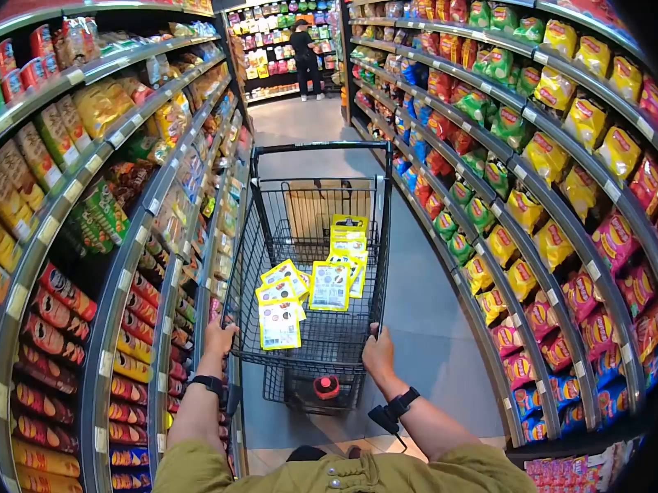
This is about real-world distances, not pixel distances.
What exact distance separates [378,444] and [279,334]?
90.7cm

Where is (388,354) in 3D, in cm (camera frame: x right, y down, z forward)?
(12.0, 21.1, 45.7)

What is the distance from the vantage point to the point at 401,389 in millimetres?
390

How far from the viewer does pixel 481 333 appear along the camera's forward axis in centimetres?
120.1

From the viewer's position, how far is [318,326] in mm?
1178

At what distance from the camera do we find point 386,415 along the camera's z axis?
0.388 meters

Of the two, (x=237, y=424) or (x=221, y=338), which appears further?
(x=237, y=424)

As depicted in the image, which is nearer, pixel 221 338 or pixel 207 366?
pixel 207 366

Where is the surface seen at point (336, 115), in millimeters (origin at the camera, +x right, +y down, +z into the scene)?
(158, -2081, 3656)

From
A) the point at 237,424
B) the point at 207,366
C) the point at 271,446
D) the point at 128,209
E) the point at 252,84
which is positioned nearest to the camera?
the point at 207,366

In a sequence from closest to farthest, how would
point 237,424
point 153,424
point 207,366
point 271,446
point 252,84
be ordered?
point 207,366
point 153,424
point 237,424
point 271,446
point 252,84

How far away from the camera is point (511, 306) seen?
101.0 centimetres

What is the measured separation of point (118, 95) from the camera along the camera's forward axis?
53.3 cm

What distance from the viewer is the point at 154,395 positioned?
0.552 metres

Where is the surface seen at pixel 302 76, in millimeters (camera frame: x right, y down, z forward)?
(-447, -3390, 4212)

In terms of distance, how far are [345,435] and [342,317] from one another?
663mm

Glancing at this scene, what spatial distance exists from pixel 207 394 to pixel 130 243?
56.6 cm

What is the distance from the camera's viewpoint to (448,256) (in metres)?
1.549

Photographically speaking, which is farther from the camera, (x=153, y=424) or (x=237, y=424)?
(x=237, y=424)

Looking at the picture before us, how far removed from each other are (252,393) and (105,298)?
3.447 feet

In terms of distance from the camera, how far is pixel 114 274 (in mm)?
532

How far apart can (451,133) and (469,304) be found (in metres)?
1.077

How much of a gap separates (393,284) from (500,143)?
1.182m
